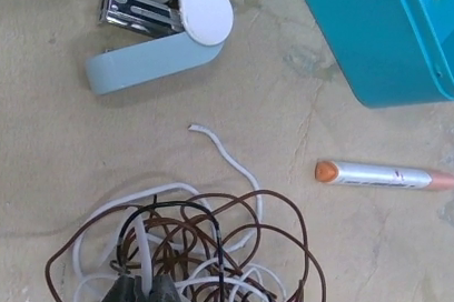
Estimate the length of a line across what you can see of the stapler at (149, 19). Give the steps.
Real span ≈ 5.8 cm
Opposite edges: (101, 21), (233, 16)
Span in pixels = √((233 − 101)² + (21 − 16)²) = 132 px
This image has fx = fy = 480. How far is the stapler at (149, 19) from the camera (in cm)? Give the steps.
Distance from the camera = focal length × real span / span in pixels = 480 × 5.8 / 132 = 21.1 cm
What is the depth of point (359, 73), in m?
0.275
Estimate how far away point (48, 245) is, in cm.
21.1
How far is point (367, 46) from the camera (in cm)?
25.7
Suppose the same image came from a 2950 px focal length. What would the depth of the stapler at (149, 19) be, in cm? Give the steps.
Distance from the camera = focal length × real span / span in pixels = 2950 × 5.8 / 132 = 129.6 cm
